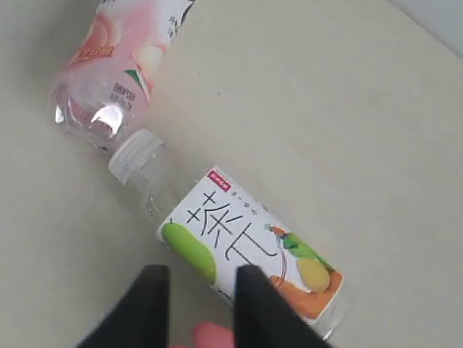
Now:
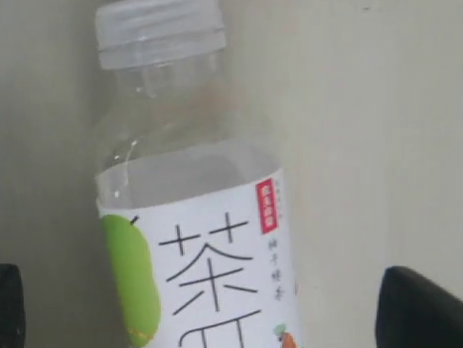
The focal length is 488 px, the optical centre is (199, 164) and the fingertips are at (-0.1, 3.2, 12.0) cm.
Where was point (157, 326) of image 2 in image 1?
[213, 258]
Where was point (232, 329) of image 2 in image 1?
[244, 237]
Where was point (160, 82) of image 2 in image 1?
[146, 169]
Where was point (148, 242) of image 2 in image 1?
[182, 225]
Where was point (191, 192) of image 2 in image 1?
[184, 195]
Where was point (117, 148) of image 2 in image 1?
[147, 205]
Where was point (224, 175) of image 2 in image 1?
[192, 181]
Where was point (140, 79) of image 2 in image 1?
[139, 173]
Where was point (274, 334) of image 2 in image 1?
[266, 229]
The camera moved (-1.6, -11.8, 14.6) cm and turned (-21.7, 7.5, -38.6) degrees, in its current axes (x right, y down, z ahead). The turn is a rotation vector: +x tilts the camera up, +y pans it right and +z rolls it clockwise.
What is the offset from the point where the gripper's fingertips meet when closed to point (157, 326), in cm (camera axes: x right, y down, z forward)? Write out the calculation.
Match in image 1: (213, 258)
Lens distortion: small
Corrected for the turn = (213, 258) rotated by (21.7, -7.5, 38.6) degrees = (152, 51)
Disparity in y = 51 - 326 = -275 px
Pixels from centre = 51 - 164 = -113 px
Depth = (focal length * move down - pixels from centre * move ahead) / disparity = (488 * (-11.8) - (-113) * 14.6) / (-275) = (-5758.4 - (-1649.8)) / (-275) = -4108.6 / (-275) = 14.9 cm
Right of the camera = (x - centre x) * depth / focal length = (157 - 199) * 14.9 / 488 = -1.3 cm
Down from the camera = (y - centre y) * depth / focal length = (326 - 164) * 14.9 / 488 = 4.9 cm
Offset = (right, down, depth) - fingertips = (-1.3, 4.9, 14.9) - (-0.1, 3.2, 12.0) = (-1.2, 1.7, 2.9) cm
Between the fingers? no
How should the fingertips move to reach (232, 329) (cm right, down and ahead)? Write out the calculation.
Match in image 1: (244, 237)
Lens distortion: small
Corrected for the turn = (244, 237) rotated by (21.7, -7.5, 38.6) degrees = (189, 55)
Disparity in y = 55 - 329 = -274 px
Pixels from centre = 55 - 164 = -109 px
Depth = (focal length * move down - pixels from centre * move ahead) / disparity = (488 * (-11.8) - (-109) * 14.6) / (-274) = (-5758.4 - (-1591.4)) / (-274) = -4167 / (-274) = 15.2 cm
Right of the camera = (x - centre x) * depth / focal length = (232 - 199) * 15.2 / 488 = 1.0 cm
Down from the camera = (y - centre y) * depth / focal length = (329 - 164) * 15.2 / 488 = 5.1 cm
Offset = (right, down, depth) - fingertips = (1.0, 5.1, 15.2) - (-0.1, 3.2, 12.0) = (1.1, 1.9, 3.2) cm
Between the fingers? no
